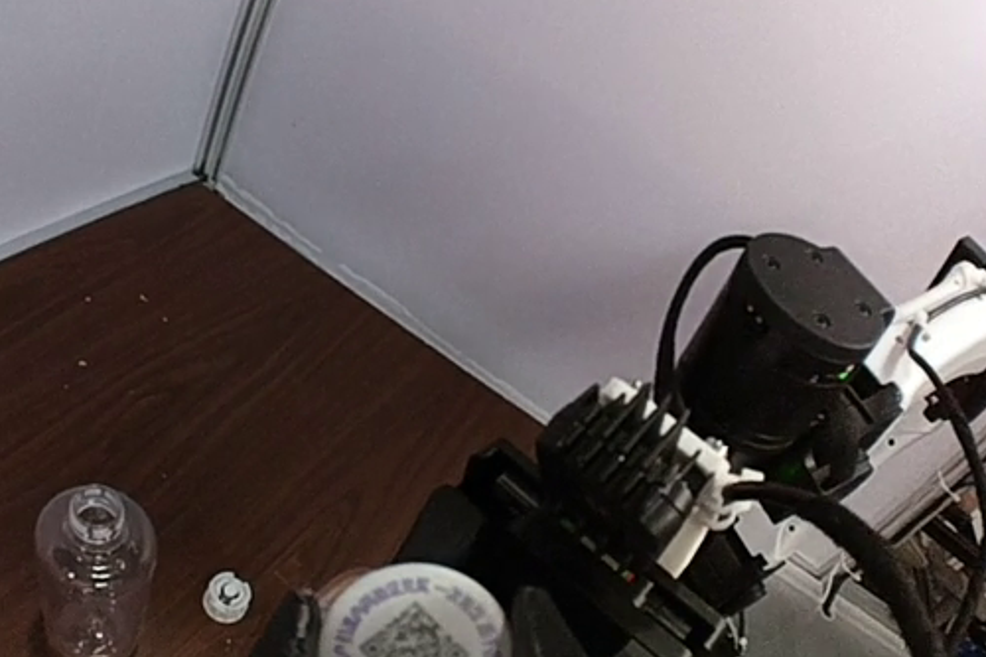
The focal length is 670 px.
- If the arm picks up objects in order from the left of the image to the right, which does it grab first, the bottle at (95, 535) or the white cap at (415, 638)?
- The bottle
- Between the bottle at (95, 535) and the white cap at (415, 638), which has the smaller pixel column number, counting from the image's left edge: the white cap at (415, 638) or the bottle at (95, 535)?
- The bottle
- Suppose a radar at the camera lens pinged once. Would the echo off the bottle at (95, 535) arrive before the echo off the white cap at (415, 638)?
- No
- A rope from the camera is just long enough to reach the white cap at (415, 638). Would it reach the bottle at (95, 535) too?
- No
